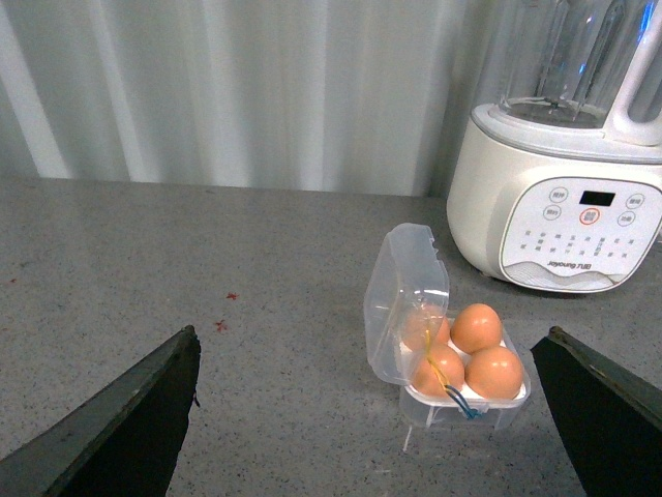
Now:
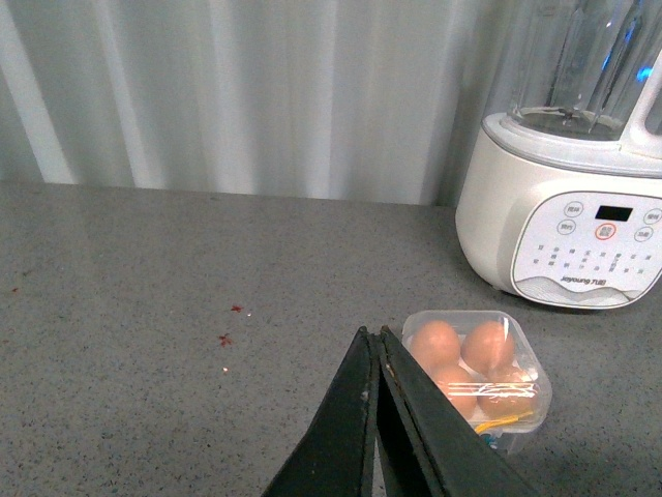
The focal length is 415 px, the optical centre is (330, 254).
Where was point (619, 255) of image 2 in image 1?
[603, 239]
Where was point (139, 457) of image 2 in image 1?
hidden
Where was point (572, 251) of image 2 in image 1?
[558, 236]
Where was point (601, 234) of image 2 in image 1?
[585, 219]
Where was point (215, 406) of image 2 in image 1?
[212, 388]
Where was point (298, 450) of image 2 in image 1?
on the gripper
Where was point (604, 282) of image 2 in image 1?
[589, 266]
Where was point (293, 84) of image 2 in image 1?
[286, 77]
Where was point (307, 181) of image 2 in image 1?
[301, 174]
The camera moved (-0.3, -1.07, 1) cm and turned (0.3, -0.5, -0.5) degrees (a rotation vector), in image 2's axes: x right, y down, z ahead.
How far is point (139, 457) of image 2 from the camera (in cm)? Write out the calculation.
Match in image 1: hidden, so can't triangulate
Depth ≈ 28.9 cm
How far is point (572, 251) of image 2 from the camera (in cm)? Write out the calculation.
Match in image 1: (558, 236)
Lens distortion: small
Corrected for the turn = (558, 236) rotated by (-0.3, 0.5, 0.5) degrees = (563, 240)
Shift in y = 240 − 251 = -11 px
Pixels from centre = 240 − 254 = -14 px
Depth = (focal length × move down − pixels from centre × move ahead) / shift = (415 × (-1.07) − (-14) × 1) / (-11) = (-444.05 − (-14)) / (-11) = -430.05 / (-11) = 39.1 cm
